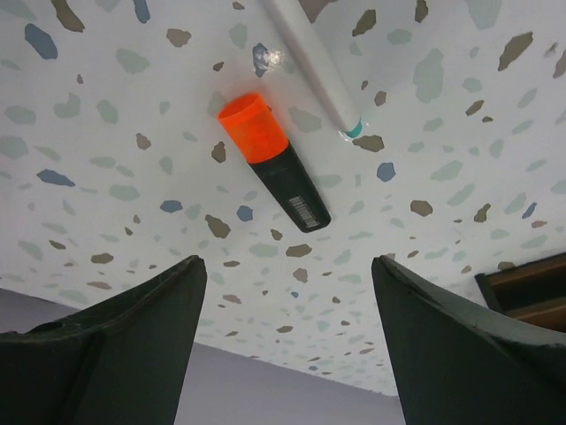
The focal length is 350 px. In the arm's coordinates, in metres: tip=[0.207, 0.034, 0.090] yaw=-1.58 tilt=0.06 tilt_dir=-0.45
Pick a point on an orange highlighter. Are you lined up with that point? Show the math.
Orange highlighter: pixel (246, 119)
Spot straight below the gripper: (284, 160)
Error right in the picture ~ -0.019 m
Error up in the picture ~ 0.026 m
Picture right, in the arm's axes = (cos(yaw), sin(yaw)) = (cos(-1.58), sin(-1.58)) = (-0.009, -1.000)
Picture up, in the arm's axes = (-sin(yaw), cos(yaw)) = (1.000, -0.009)
Move = error right * picture right + error up * picture up = -0.019 * (-0.009, -1.000) + 0.026 * (1.000, -0.009) = (0.026, 0.019) m
Goal = tip + move = (0.207, 0.034) + (0.026, 0.019) = (0.233, 0.053) m
Distance to move = sqrt(0.026**2 + 0.019**2) = 0.032 m
Lined up (within 0.02 m)? 0.032 >= 0.02, so no
